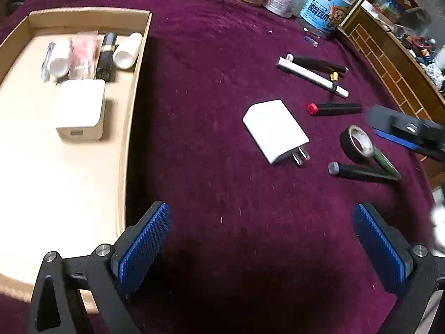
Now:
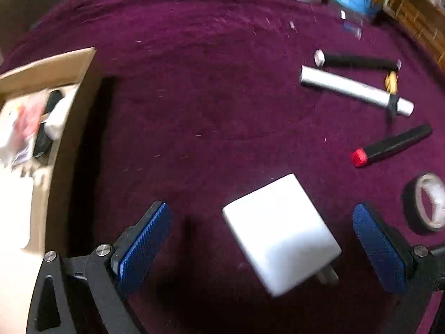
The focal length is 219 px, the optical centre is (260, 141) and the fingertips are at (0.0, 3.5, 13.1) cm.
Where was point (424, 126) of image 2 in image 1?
[356, 104]
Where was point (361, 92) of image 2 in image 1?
[314, 78]
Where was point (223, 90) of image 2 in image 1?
[232, 61]
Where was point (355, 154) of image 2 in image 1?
[310, 105]
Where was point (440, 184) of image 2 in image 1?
[365, 136]
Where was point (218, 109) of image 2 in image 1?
[229, 70]
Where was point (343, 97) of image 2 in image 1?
[303, 79]
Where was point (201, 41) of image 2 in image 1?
[213, 29]
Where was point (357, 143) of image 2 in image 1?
[311, 102]
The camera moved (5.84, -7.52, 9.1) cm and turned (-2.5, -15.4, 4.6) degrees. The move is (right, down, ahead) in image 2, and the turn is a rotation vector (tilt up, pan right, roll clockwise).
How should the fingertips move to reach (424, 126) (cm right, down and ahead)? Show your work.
Same point in image 1: (356, 104)
Lens distortion: too large to triangulate
Estimated depth ≈ 19.3 cm
Right of the camera ≈ 18.4 cm
Down from the camera ≈ -1.7 cm
From the fingertips = (right, down, depth) − fingertips = (18.4, -1.7, 19.3) − (0.0, 3.5, 13.1) = (18.4, -5.2, 6.2) cm
Would closing now pinch that exact spot? no
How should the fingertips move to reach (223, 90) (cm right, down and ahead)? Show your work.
Same point in image 1: (232, 61)
Lens distortion: small
Corrected for the turn = (232, 61) rotated by (2.5, 15.4, -4.6) degrees = (284, 50)
Parallax in x = 284 − 223 = 61 px
Pixels from centre = 284 − 260 = 24 px
Depth = (focal length × move right − pixels from centre × move ahead) ÷ parallax = (219 × 5.84 − 24 × 9.1) ÷ 61 = (1278.96 − 218.4) ÷ 61 = 1060.56 ÷ 61 = 17.4 cm
Right of the camera = (x − centre x) × depth ÷ focal length = (223 − 260) × 17.4 ÷ 219 = -2.9 cm
Down from the camera = (y − centre y) × depth ÷ focal length = (90 − 141) × 17.4 ÷ 219 = -4.1 cm
From the fingertips = (right, down, depth) − fingertips = (-2.9, -4.1, 17.4) − (0.0, 3.5, 13.1) = (-2.9, -7.6, 4.3) cm
Would closing now pinch that exact spot? no
